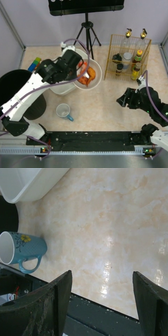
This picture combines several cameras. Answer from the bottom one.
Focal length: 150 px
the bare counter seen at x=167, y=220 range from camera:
25.7 cm
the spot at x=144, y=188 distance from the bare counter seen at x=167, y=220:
7.9 cm
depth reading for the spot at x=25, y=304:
7.5 cm
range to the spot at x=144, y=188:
28.2 cm
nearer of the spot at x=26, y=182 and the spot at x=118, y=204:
the spot at x=118, y=204
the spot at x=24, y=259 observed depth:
41.8 cm
